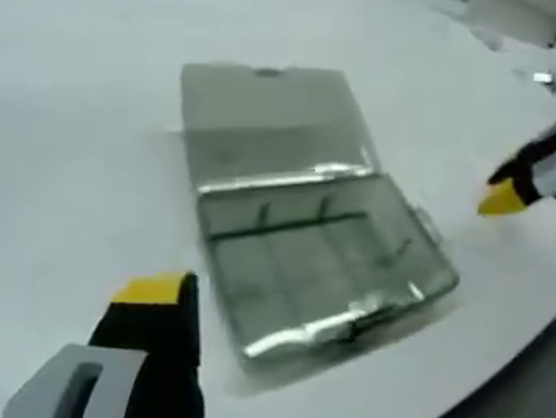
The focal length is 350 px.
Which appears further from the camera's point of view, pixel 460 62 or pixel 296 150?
pixel 460 62

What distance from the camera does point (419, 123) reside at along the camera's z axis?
443 mm

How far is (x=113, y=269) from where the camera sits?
0.237 meters

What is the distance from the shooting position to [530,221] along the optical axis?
0.363m

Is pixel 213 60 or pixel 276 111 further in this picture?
pixel 213 60

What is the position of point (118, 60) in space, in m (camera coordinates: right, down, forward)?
(-0.209, -0.164, 0.380)

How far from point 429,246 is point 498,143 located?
0.336 meters

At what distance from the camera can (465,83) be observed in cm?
58.5

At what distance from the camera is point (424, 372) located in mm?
232

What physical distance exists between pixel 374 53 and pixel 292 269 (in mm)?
456

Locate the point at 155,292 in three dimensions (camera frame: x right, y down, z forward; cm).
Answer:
(-3.9, 2.7, 10.3)

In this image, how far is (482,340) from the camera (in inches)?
9.95

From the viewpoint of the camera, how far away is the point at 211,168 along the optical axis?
0.861 feet

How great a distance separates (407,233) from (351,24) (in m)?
0.527

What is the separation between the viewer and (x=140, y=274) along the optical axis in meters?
0.241

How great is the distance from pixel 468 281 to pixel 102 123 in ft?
1.251

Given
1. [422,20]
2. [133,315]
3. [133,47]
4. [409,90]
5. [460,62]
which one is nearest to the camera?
[133,315]

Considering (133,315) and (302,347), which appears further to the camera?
(302,347)

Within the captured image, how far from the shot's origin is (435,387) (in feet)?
0.735

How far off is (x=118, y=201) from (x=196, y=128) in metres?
0.090

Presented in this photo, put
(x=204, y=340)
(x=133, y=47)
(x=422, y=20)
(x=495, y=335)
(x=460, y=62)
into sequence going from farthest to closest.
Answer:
(x=422, y=20), (x=460, y=62), (x=133, y=47), (x=495, y=335), (x=204, y=340)

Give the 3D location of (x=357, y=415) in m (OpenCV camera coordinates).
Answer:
(0.041, 0.142, 0.206)

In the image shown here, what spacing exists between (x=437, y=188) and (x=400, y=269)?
13.5 centimetres
